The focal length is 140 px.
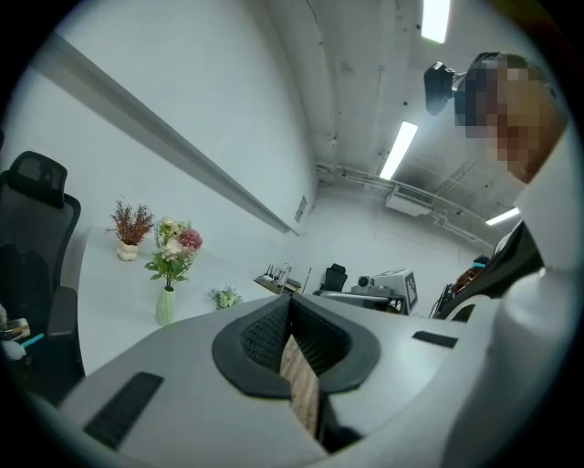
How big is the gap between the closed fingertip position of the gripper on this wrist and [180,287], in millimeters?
677

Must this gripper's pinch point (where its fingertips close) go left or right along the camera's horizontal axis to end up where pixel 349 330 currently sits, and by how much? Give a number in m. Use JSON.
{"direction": "right", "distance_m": 0.022}

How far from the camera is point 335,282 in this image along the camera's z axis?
2.773 meters

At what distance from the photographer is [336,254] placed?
3.116 meters

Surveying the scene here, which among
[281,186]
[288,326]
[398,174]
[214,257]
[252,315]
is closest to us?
[252,315]

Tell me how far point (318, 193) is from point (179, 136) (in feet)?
11.021

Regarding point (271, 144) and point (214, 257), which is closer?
point (214, 257)

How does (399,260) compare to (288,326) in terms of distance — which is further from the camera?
(399,260)

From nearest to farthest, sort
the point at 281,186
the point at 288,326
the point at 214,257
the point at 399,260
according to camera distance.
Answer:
1. the point at 288,326
2. the point at 214,257
3. the point at 281,186
4. the point at 399,260

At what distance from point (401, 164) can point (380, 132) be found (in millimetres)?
870

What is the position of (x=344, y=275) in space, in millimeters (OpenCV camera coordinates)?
(1192, 987, 2813)

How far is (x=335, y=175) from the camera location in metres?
3.036

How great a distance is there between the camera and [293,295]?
0.331 ft

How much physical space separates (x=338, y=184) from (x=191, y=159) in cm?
331.5

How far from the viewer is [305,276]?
10.452 ft

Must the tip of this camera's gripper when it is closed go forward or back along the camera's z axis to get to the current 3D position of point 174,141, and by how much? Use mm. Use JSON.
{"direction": "forward", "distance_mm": 575}

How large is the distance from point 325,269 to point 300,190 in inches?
73.39

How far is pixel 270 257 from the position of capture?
2.690m

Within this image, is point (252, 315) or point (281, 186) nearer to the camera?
point (252, 315)

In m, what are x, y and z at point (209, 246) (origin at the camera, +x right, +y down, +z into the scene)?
(-0.830, 0.163, 1.295)

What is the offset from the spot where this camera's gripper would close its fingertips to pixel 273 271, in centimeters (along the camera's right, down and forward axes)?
(-36.6, 83.3, 274.9)

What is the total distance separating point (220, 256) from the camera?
1.481 meters

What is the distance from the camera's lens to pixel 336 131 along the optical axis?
184.5 centimetres

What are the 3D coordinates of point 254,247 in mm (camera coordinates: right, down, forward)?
(-553, 257, 2070)

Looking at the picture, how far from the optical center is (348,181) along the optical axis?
10.417ft

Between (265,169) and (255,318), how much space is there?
1.630 metres

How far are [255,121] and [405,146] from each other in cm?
182.9
